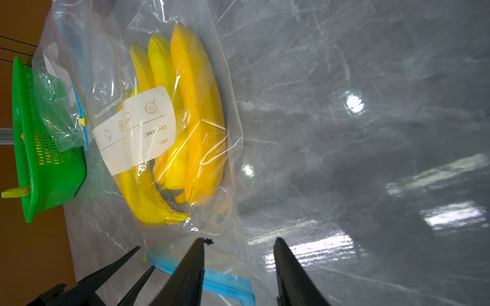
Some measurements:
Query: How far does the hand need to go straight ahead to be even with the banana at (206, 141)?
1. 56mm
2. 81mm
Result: 2
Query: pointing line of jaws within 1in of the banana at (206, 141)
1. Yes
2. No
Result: 2
